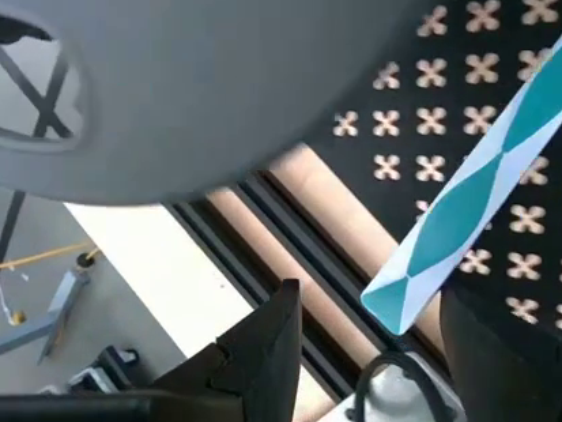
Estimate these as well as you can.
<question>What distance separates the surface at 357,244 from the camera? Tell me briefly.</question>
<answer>The surface at 357,244 sits about 26.9 centimetres away.</answer>
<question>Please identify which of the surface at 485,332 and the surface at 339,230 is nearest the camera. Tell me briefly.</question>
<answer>The surface at 485,332 is nearer.</answer>
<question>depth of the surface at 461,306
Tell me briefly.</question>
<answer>Roughly 8.7 centimetres from the viewpoint.</answer>
